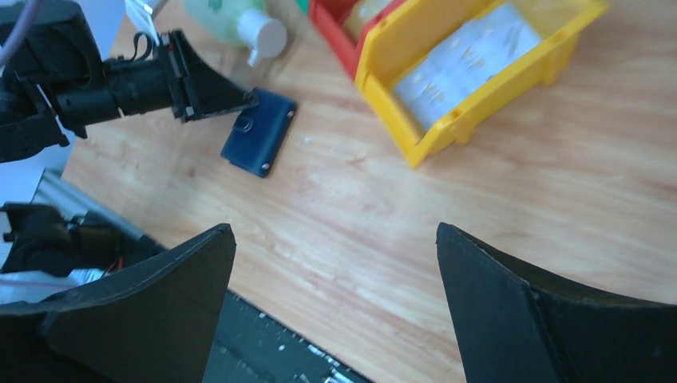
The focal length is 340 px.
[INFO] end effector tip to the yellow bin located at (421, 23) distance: 260 millimeters
